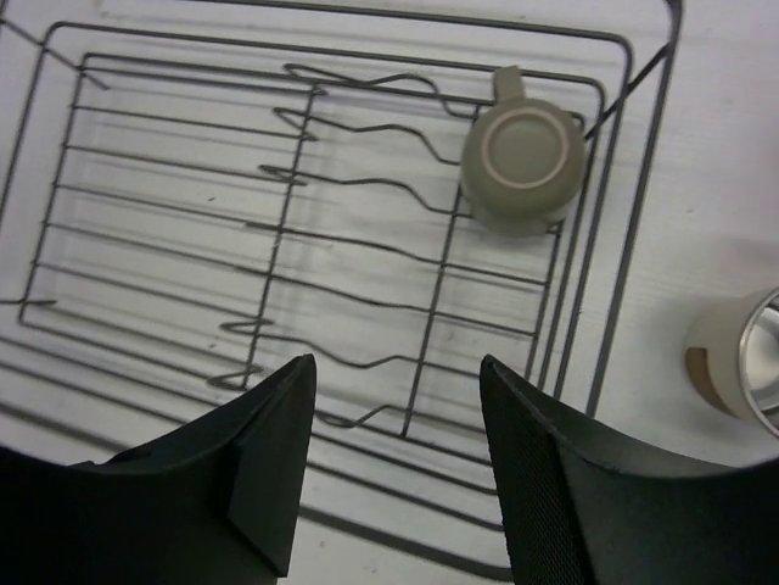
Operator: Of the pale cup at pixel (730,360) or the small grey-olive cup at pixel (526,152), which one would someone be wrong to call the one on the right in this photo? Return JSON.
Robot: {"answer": "the small grey-olive cup"}
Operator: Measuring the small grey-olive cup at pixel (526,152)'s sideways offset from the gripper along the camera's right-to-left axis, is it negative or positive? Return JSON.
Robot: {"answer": "negative"}
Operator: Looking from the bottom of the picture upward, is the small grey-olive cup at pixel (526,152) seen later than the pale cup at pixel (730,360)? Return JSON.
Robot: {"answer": "yes"}
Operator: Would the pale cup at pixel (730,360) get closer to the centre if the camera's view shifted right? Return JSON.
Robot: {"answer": "yes"}
